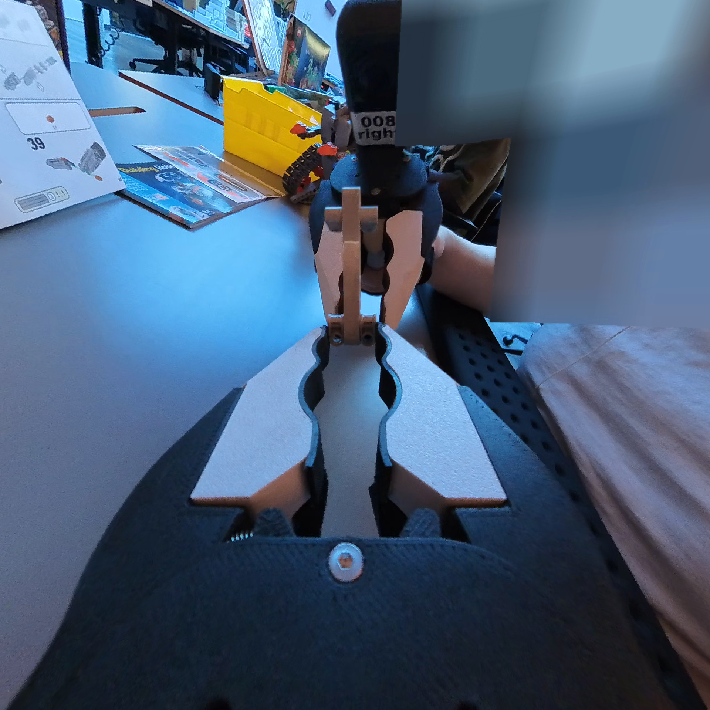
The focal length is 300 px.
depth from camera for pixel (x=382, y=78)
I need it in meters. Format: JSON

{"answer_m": 0.176}

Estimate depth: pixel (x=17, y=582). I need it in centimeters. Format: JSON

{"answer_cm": 10.7}

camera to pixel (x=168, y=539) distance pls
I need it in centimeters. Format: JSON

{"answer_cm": 5.7}

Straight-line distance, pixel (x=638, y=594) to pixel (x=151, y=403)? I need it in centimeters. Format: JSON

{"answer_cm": 31.4}

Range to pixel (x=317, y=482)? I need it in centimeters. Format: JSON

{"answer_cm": 8.0}

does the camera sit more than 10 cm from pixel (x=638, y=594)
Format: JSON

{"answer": true}

